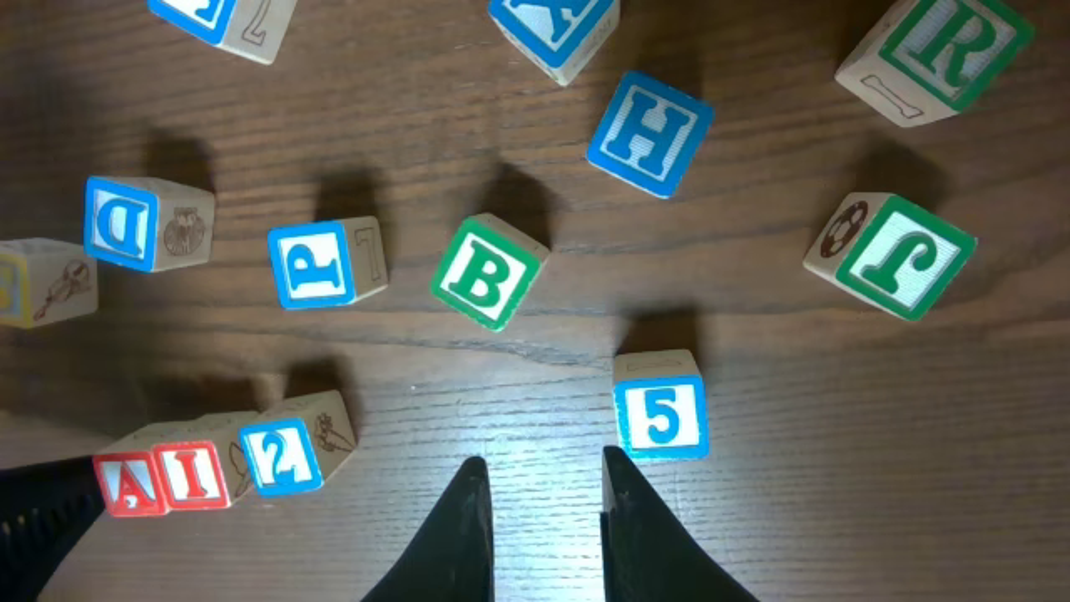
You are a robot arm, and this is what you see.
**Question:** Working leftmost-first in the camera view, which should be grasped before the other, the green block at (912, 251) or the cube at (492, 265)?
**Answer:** the cube

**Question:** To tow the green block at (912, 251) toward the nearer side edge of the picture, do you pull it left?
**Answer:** no

